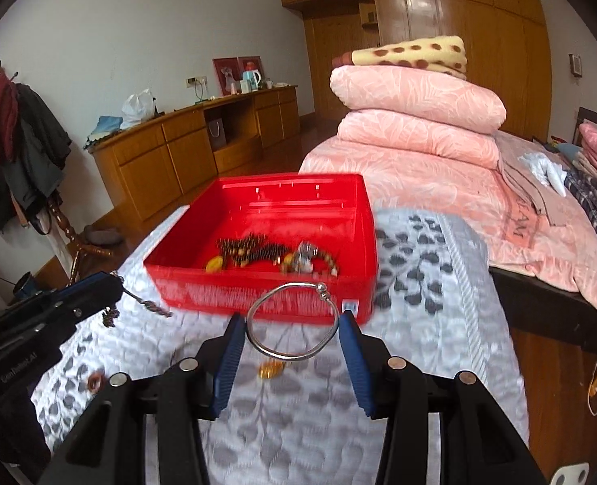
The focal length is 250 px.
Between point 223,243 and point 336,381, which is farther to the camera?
point 223,243

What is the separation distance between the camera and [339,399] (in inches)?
6.86

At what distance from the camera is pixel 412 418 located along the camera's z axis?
0.049 m

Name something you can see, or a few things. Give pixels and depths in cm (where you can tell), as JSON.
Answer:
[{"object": "brown ring", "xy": [93, 381]}, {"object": "silver bangle", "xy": [292, 321]}, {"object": "coat stand", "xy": [63, 227]}, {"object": "red box", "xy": [264, 216], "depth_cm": 41.7}]

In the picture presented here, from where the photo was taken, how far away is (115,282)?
12.5 cm

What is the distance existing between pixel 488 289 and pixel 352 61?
2.950 feet

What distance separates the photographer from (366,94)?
73.9 cm

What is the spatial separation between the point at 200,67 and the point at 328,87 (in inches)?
89.88

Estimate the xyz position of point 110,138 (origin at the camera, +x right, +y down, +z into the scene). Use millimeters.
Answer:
(-1115, -643, 1077)

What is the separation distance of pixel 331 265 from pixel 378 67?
31.53 inches

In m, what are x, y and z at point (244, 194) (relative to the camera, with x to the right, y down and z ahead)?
(-0.092, -0.083, 0.417)

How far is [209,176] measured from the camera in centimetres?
182.1

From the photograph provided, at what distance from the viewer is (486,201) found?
21.59 inches

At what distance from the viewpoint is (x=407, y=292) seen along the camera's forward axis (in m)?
0.257

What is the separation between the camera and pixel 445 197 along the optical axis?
23.78 inches

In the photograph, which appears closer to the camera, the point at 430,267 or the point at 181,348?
the point at 181,348

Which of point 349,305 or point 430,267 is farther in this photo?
point 430,267

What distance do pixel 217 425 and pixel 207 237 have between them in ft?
0.911
